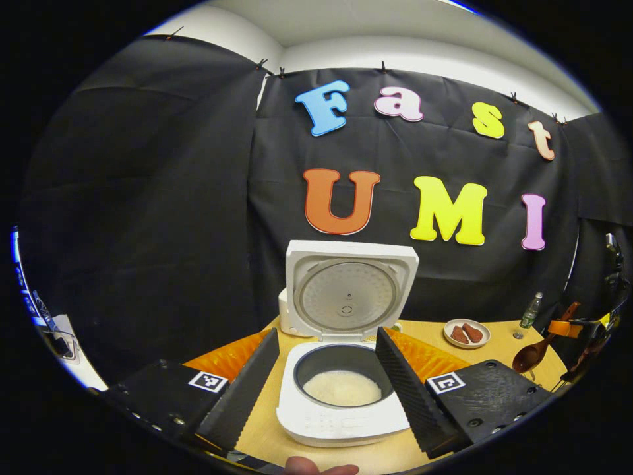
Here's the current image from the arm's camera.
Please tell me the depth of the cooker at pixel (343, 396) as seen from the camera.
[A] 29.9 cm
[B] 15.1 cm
[A] 29.9 cm
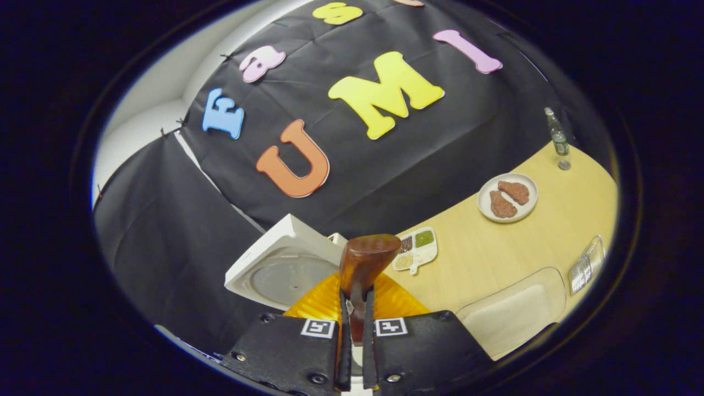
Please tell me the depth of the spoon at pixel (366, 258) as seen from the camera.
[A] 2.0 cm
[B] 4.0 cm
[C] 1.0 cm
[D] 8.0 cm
[D] 8.0 cm
